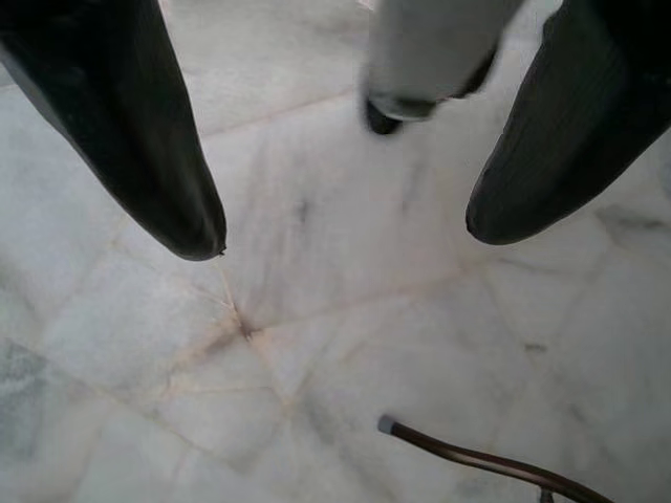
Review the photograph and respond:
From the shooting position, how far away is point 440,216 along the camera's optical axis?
66.4 cm

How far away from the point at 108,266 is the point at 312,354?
0.37 meters

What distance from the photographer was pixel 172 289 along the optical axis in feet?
2.24

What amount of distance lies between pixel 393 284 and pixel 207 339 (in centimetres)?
32.1

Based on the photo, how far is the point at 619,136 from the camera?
0.07 meters

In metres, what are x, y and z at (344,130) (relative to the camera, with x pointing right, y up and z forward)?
(0.013, 0.197, 0.656)

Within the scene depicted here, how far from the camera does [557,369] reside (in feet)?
2.38

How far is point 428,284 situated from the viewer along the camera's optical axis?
0.67 m

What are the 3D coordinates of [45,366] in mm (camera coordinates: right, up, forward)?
(-499, -191, 708)

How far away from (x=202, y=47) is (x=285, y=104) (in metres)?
0.16

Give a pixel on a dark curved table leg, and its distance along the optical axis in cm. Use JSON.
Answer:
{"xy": [493, 461], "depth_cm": 62.2}

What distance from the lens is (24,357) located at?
71.0cm

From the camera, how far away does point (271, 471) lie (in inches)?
27.63

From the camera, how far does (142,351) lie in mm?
691

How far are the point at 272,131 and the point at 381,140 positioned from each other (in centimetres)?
17.3
